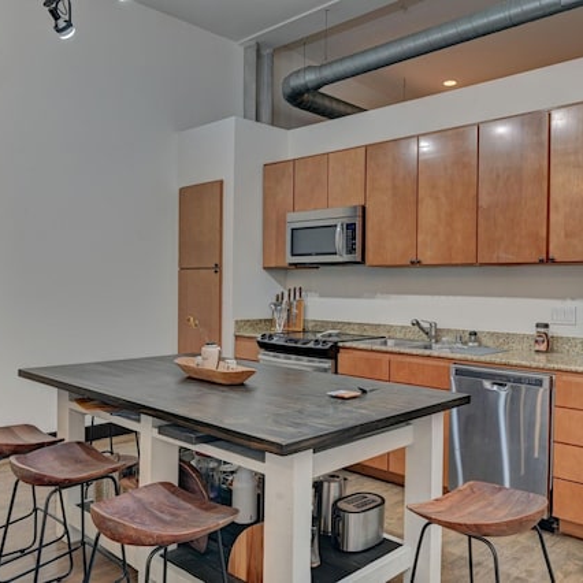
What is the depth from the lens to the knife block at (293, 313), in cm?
500.8
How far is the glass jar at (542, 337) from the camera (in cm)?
357.6
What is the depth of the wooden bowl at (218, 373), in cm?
244.5
